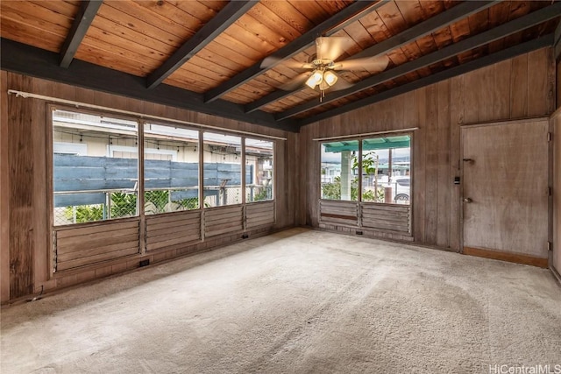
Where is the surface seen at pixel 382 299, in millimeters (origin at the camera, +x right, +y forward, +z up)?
(1078, 2666, -1185)

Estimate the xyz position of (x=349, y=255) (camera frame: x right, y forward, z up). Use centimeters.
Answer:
(113, 414, -112)

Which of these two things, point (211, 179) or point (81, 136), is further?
point (211, 179)

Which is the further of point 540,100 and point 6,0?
point 540,100

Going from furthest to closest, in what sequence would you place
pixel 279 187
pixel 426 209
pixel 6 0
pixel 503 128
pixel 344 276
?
pixel 279 187 > pixel 426 209 > pixel 503 128 > pixel 344 276 > pixel 6 0

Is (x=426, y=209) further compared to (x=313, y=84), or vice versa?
(x=426, y=209)

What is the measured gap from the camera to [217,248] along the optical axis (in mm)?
4555

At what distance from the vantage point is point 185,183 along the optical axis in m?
4.39

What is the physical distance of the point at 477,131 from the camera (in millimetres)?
4102

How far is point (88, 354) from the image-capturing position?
184 cm

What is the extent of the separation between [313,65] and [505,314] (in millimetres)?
3031

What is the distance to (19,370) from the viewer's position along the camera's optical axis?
1685 mm

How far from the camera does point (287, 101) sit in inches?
199

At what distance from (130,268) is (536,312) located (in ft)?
15.2

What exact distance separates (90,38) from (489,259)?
601 centimetres

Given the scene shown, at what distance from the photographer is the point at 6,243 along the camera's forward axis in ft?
8.46

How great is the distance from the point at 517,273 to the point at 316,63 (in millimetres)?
3756

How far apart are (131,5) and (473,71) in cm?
486

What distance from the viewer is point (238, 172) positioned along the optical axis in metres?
5.19

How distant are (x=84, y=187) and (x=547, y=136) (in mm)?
6356

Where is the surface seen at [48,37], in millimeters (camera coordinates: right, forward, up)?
(-2308, 2514, 1492)

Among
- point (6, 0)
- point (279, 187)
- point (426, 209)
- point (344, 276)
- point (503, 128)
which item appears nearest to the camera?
point (6, 0)

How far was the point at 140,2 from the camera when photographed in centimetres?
227
